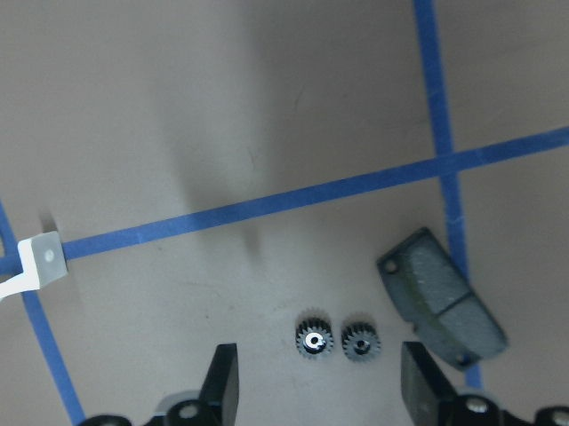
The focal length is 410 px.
Question: Determine the physical width of the small black toothed bearing gear at (x=315, y=341). (in centimetres)
Answer: 2.1cm

Question: What's the camera's distance to the small black toothed bearing gear at (x=315, y=341), in centimetres?
Answer: 23.9cm

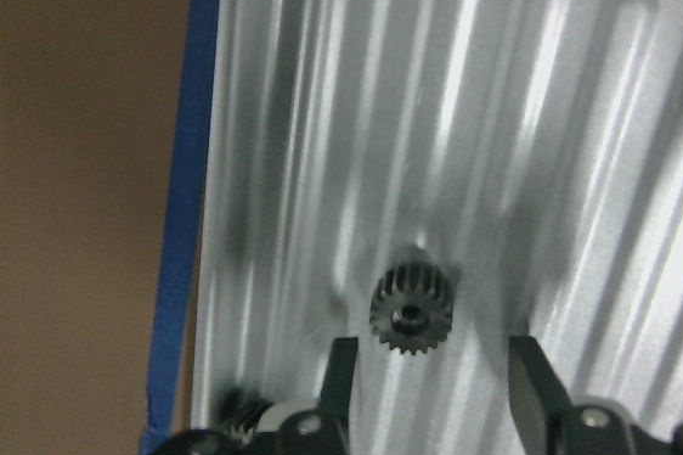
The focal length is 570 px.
Question: What's the camera's distance to the small black toothed bearing gear, in centimetres?
Answer: 14.8cm

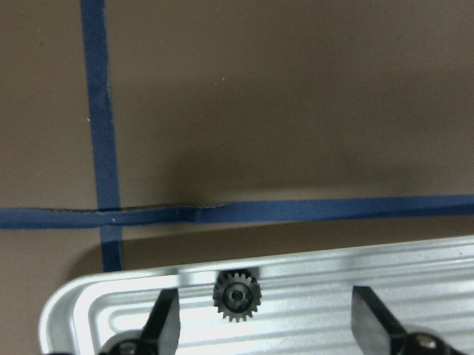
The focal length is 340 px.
Question: What's the camera's distance to the small black toothed bearing gear, in centimetres?
Answer: 16.7cm

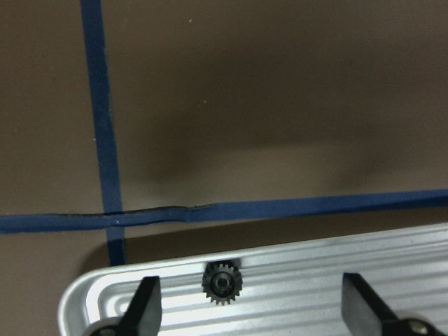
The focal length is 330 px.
Question: What's the camera's distance to the small black toothed bearing gear, in centimetres?
Answer: 18.6cm

